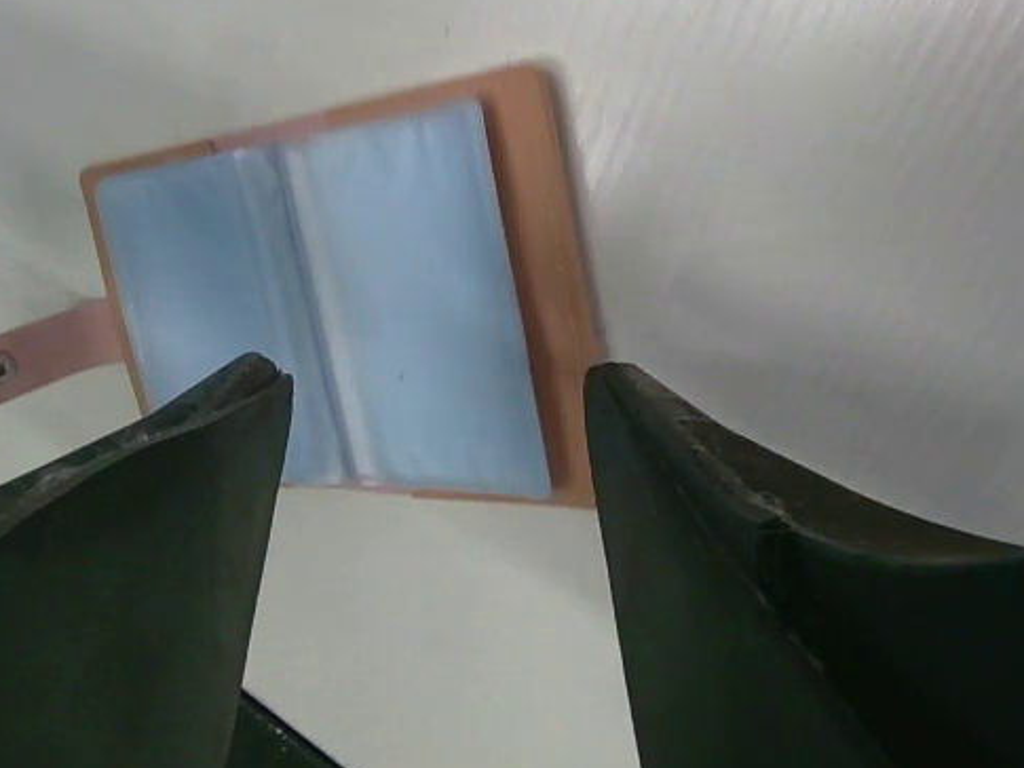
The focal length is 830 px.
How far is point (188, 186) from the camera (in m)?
0.239
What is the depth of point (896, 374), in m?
0.164
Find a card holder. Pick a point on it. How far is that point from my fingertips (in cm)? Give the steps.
Where the fingertips would meet: pixel (434, 372), depth ≈ 14.9 cm
Card holder: pixel (381, 243), depth ≈ 21.4 cm
Forward = object depth − fingertip depth = 21.4 − 14.9 = 6.5 cm
Right of the fingertips ≈ -1.5 cm
Down from the fingertips ≈ -2.5 cm
Distance = √(forward² + right² + down²) = √(6.5² + (-1.5)² + (-2.5)²) = 7.1 cm
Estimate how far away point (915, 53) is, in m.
0.150
